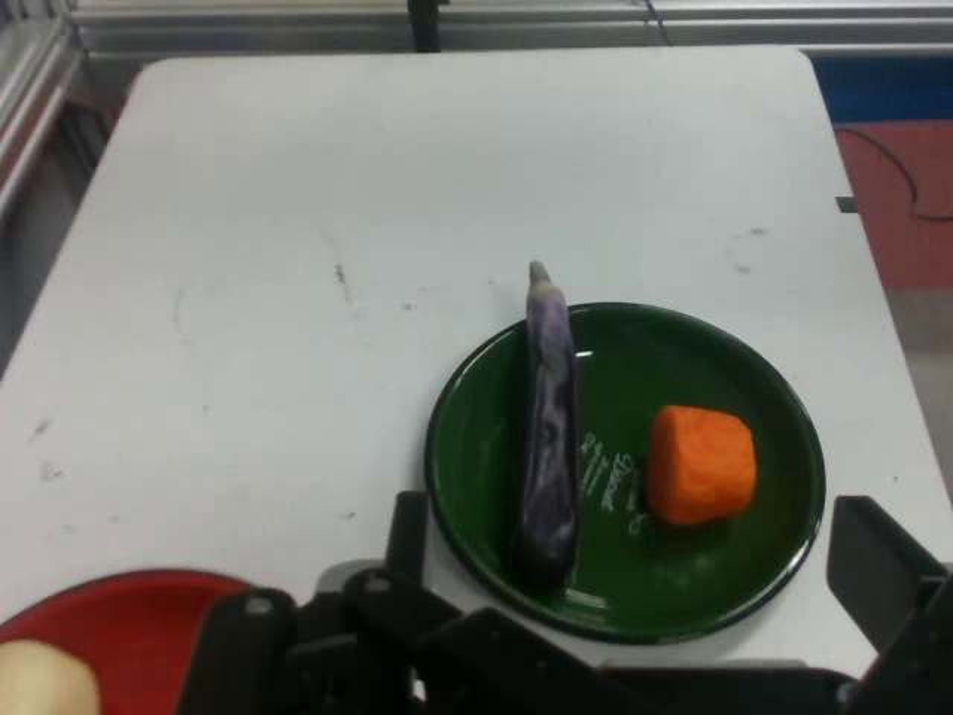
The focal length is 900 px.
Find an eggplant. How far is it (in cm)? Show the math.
Position in the image: (545, 426)
Edge pixels: (524, 425), (577, 429)
Apparent size = sqrt((577 - 524)^2 + (429 - 425)^2) = 53 px
Physical size ≈ 3.0 cm
Depth = focal length * physical size / apparent size = 900 * 3.0 / 53 = 50.9 cm
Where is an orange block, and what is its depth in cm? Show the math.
Position in the image: (703, 464)
Edge pixels: (701, 407), (701, 525)
Apparent size = 525 - 407 = 118 px
Physical size ≈ 6.4 cm
Depth = focal length * physical size / apparent size = 900 * 6.4 / 118 = 48.8 cm
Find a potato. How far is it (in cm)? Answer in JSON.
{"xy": [42, 681], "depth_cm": 41.4}
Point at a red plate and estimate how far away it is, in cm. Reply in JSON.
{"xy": [143, 618], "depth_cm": 46.9}
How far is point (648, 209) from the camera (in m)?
0.683
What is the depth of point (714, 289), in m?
0.626
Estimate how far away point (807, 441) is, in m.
0.509
